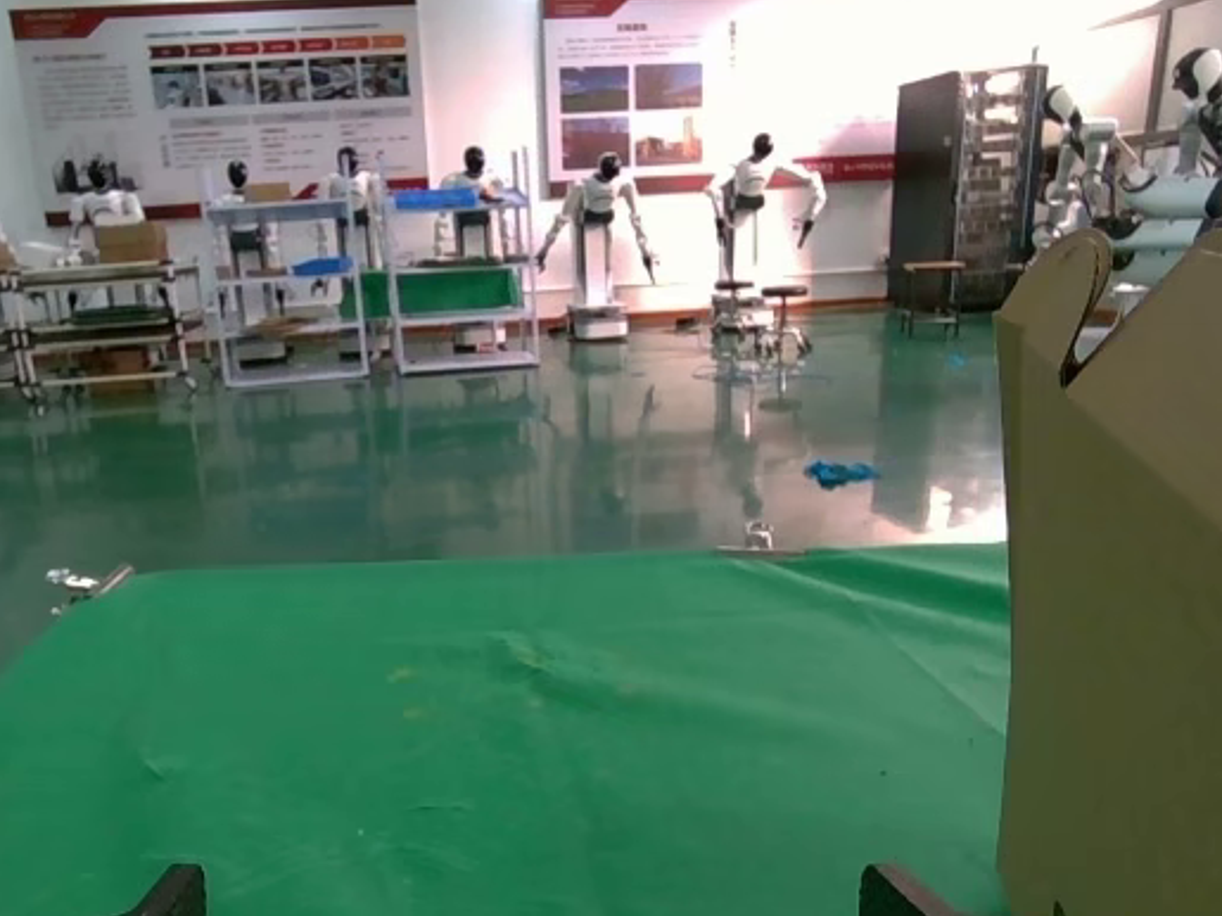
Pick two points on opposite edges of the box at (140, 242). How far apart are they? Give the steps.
True size ≈ 38.2 cm
Edge pixels: (96, 242), (167, 242)
Apparent size = 167 - 96 = 71 px
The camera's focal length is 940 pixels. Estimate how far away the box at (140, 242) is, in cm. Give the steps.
Distance = focal length · true size / apparent size = 940 · 38.2 / 71 = 505.7 cm
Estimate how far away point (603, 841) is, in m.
0.49
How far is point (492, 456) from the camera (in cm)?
373.4
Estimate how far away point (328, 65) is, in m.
5.74
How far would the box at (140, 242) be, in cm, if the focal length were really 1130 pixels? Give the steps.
Distance = focal length · true size / apparent size = 1130 · 38.2 / 71 = 608.0 cm
